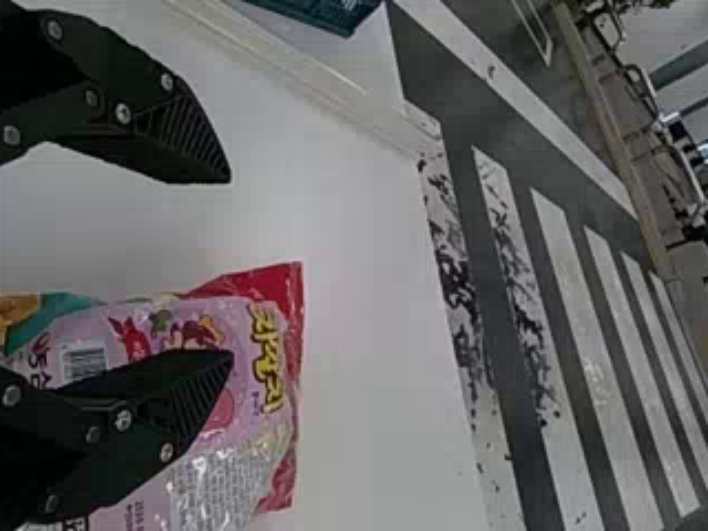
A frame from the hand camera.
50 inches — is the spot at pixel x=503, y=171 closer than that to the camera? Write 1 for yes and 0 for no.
0
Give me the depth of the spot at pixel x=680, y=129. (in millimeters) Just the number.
10951
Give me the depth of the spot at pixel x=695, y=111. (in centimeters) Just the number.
1062.1
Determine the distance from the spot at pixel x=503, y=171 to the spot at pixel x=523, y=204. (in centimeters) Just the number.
25.6
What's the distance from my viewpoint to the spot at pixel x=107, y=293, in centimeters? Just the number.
33.8
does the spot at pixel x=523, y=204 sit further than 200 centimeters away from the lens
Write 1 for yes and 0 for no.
1
